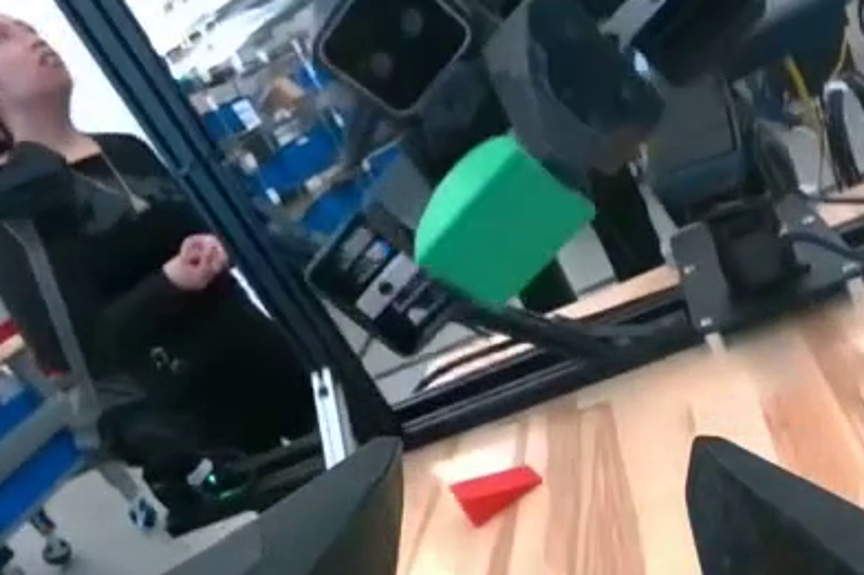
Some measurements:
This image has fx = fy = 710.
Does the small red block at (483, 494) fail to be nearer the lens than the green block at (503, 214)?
Yes
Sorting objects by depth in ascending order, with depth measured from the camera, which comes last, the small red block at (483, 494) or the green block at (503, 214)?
The small red block
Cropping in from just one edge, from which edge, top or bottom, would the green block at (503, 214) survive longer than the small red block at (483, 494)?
Bottom
